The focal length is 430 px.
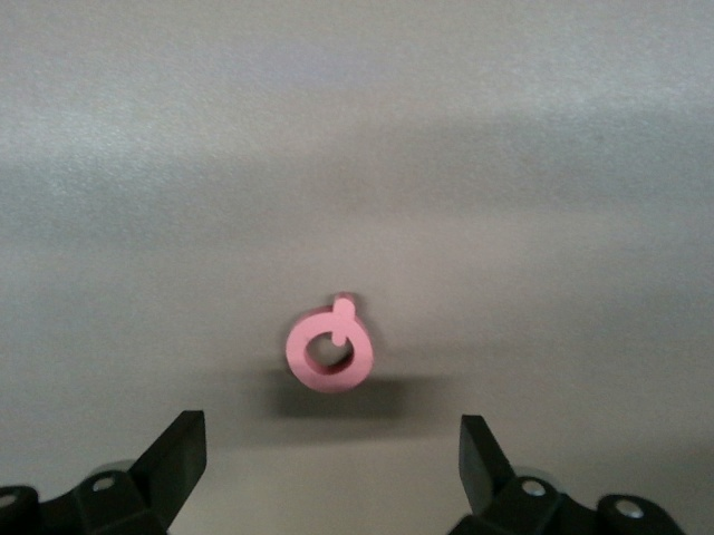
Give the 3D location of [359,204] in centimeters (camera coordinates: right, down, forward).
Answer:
(0.0, -2.4, 15.4)

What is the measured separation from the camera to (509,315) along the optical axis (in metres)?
0.17

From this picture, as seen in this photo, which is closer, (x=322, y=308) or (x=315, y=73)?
(x=315, y=73)

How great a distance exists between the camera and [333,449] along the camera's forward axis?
7.14 inches

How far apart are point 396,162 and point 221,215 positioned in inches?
2.57

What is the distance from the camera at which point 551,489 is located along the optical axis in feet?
0.34

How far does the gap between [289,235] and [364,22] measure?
0.245ft

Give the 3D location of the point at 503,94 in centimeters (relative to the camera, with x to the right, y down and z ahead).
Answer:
(4.8, -5.9, 14.3)

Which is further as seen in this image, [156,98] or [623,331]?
[623,331]

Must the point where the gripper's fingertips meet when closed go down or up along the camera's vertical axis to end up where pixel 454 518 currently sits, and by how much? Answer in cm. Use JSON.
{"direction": "down", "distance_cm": 4.7}

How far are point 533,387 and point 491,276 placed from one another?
0.05 metres

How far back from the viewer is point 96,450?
18.3 cm

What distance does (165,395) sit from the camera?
6.91 inches

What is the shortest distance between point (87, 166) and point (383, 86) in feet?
0.35

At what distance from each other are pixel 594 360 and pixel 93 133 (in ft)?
0.67

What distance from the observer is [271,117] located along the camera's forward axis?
0.15 m

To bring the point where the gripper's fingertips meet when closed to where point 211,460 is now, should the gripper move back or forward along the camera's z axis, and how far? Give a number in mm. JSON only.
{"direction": "forward", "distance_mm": 19}

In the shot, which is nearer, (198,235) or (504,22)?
(504,22)

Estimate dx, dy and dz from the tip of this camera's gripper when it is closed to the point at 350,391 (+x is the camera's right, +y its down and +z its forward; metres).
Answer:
(0.006, -0.014, 0.010)

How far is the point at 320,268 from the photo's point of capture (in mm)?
161

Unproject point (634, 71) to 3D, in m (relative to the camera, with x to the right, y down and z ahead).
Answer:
(0.090, -0.066, 0.141)

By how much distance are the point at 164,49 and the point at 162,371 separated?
4.67 inches

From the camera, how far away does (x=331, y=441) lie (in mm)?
180

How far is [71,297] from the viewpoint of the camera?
0.541 ft

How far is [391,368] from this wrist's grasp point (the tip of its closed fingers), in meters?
0.03
